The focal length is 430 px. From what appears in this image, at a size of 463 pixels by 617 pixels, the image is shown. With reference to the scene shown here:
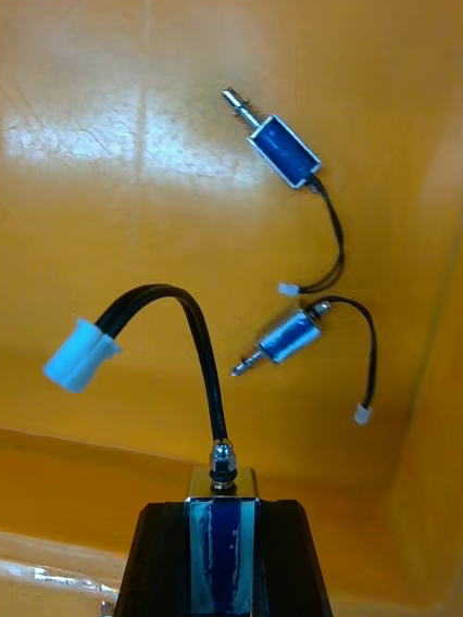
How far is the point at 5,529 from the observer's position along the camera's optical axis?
19.0 centimetres

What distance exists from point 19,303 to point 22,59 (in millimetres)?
120

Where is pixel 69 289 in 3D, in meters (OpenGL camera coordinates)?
(-0.086, 0.010, -0.224)

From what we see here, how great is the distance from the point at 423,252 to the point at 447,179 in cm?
3.3

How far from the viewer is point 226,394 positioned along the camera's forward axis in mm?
231

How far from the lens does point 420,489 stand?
0.204m

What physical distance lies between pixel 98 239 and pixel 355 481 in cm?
19.1

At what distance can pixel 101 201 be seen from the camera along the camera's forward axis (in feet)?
0.690

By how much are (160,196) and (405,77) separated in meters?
0.120

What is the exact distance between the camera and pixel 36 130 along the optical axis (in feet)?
0.671

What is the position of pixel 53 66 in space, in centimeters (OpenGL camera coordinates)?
(-8.3, 11.2, -19.6)

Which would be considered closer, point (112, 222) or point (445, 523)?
point (445, 523)

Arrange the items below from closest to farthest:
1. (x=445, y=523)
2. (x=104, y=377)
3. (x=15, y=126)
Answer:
1. (x=445, y=523)
2. (x=15, y=126)
3. (x=104, y=377)

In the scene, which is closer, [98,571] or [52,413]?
[98,571]

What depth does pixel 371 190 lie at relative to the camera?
0.645ft

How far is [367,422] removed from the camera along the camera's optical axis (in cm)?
22.7

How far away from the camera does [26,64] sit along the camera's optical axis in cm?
19.7

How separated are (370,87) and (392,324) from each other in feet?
0.357

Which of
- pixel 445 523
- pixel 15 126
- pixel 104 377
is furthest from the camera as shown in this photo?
pixel 104 377

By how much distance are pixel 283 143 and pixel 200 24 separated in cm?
6.5

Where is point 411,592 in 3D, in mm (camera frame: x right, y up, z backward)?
(77, -122, -181)

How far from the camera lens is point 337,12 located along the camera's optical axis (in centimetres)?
18.0
